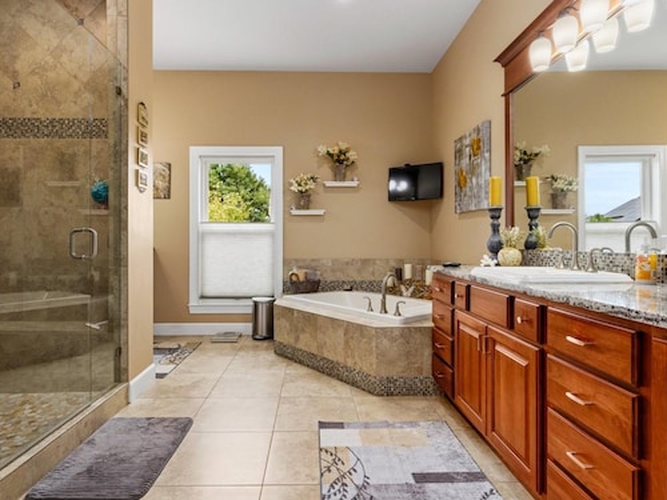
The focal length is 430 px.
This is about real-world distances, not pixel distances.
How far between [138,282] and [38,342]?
70 centimetres

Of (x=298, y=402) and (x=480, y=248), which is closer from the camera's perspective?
(x=298, y=402)

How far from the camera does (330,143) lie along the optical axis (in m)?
4.88

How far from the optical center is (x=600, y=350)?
4.24ft

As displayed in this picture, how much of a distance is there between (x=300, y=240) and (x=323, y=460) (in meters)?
3.02

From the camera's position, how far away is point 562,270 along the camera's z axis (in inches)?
84.7

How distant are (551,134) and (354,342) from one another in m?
1.87

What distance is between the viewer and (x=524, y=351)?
1.75 m

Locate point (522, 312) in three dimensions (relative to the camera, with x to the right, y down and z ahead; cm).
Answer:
(77, 26, 178)

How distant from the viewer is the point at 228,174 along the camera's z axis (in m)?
4.95

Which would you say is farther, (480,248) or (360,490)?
(480,248)

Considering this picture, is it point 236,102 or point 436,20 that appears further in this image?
point 236,102

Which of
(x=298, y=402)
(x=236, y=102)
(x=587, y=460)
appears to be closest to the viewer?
(x=587, y=460)

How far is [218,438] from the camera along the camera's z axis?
236cm

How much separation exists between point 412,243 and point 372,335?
215 cm

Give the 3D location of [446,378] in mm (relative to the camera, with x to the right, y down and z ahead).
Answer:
(715, 814, 2749)

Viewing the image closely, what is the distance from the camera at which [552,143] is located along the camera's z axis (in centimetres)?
239

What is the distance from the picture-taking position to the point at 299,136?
15.9ft

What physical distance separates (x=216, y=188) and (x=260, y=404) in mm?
2892

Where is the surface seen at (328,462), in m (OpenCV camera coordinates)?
(-0.03, 1.04, 2.11)

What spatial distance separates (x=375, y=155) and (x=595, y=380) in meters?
3.93

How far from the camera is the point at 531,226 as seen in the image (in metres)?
2.64

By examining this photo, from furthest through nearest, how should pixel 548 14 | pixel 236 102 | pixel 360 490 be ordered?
pixel 236 102, pixel 548 14, pixel 360 490
